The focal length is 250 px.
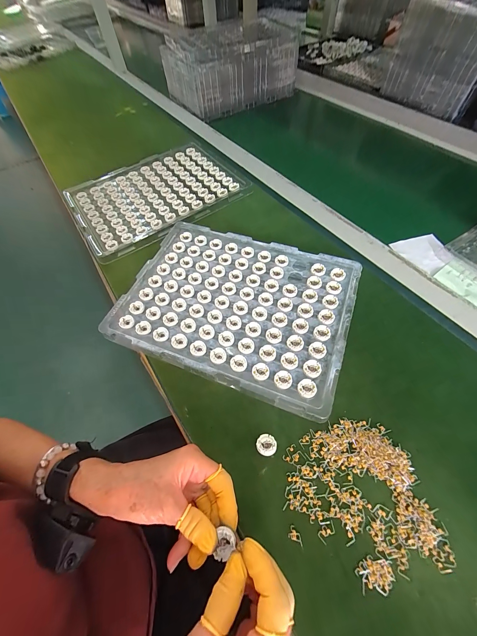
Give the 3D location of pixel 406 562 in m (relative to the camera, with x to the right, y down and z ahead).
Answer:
(0.160, 0.233, 0.234)

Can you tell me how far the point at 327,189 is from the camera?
3.746ft

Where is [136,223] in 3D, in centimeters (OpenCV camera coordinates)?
(-20.5, -19.1, 49.6)

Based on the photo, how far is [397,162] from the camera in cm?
102.1

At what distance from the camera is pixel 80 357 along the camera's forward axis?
54.58 inches

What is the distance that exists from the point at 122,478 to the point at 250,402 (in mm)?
157

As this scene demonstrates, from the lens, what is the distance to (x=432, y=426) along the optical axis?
11.42 inches

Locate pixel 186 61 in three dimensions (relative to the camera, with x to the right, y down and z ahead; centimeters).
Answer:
(-13.6, -67.7, 64.7)

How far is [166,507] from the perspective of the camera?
0.21 metres

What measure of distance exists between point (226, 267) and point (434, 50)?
2.710ft

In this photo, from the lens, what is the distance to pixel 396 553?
23.8cm

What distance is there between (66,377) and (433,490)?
1.60 m

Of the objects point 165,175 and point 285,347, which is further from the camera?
point 165,175

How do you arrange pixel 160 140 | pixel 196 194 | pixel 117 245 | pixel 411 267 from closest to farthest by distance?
pixel 411 267
pixel 117 245
pixel 196 194
pixel 160 140

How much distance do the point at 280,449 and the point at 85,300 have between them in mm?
1482

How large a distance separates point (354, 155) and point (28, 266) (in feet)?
6.51

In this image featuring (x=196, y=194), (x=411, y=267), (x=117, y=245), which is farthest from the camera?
(x=196, y=194)

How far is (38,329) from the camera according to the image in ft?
4.49

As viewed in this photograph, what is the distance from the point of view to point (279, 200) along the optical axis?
20.42 inches

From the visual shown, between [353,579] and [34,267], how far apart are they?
207.1 centimetres

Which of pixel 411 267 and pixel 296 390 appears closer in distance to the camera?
pixel 296 390

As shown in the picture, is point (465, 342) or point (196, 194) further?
point (196, 194)

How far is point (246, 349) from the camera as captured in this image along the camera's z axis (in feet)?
1.13
